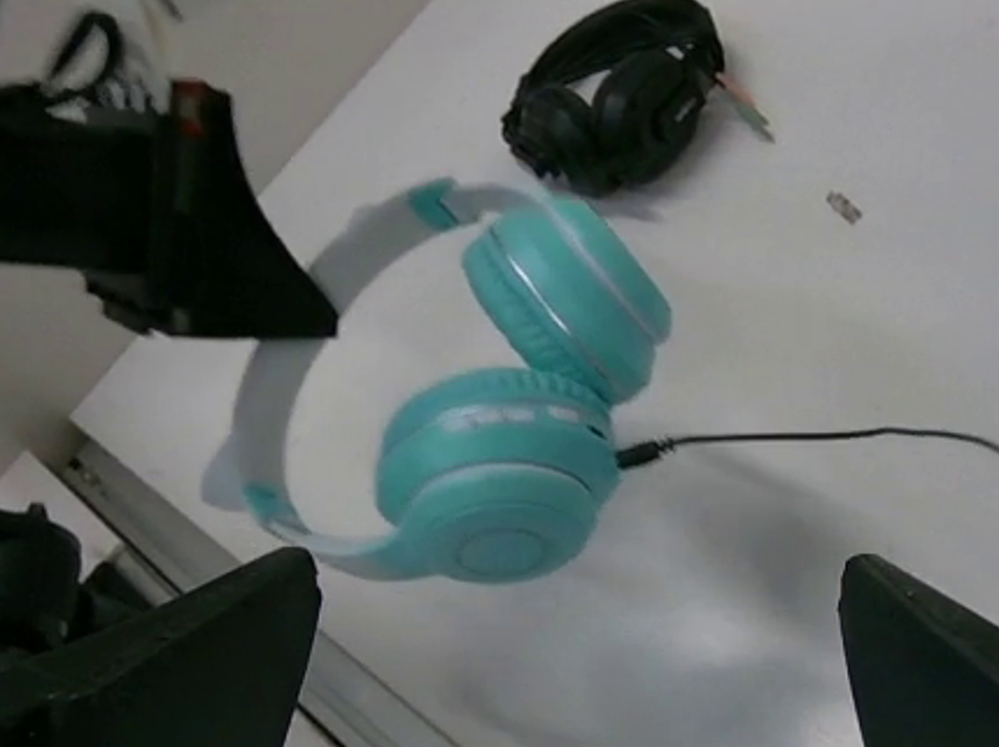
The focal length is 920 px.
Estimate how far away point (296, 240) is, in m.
0.782
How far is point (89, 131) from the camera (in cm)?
32.5
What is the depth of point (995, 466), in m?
0.439
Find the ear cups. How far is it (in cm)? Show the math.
Position in the image: (508, 450)
Opposite edges: (378, 477), (618, 477)
Size in pixels = 618 - 378 = 240 px
True size ~ 8.3 cm
Distance from the camera = focal length * true size / size in pixels = 920 * 8.3 / 240 = 31.8 cm
